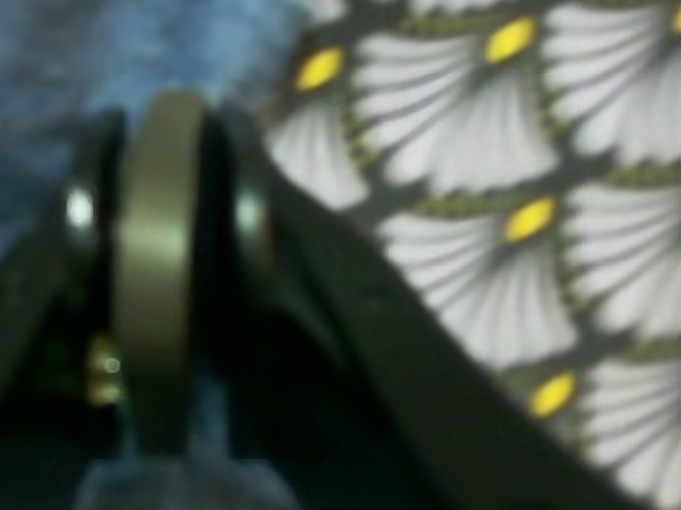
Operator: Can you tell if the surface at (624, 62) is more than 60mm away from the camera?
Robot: Yes.
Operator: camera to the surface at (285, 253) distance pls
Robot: The depth is 89mm.
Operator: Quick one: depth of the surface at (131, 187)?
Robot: 88mm or so.
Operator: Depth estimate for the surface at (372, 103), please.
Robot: The surface at (372, 103) sits about 111mm away.
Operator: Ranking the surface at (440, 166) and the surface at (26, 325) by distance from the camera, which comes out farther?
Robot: The surface at (440, 166) is further away.
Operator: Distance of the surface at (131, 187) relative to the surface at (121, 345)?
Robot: Approximately 17mm.
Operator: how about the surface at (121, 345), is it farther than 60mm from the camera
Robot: Yes.
